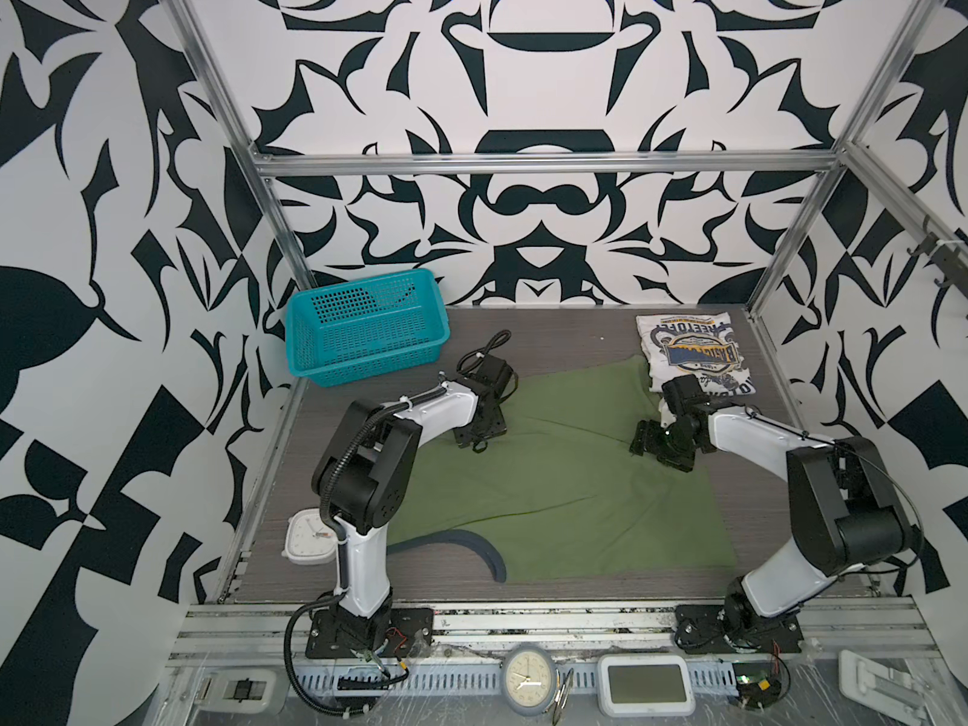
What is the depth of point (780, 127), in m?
0.918
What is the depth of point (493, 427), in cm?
89.6
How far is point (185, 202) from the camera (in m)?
0.791
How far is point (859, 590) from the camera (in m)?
0.804
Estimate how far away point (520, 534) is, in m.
0.854
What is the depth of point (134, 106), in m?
0.695
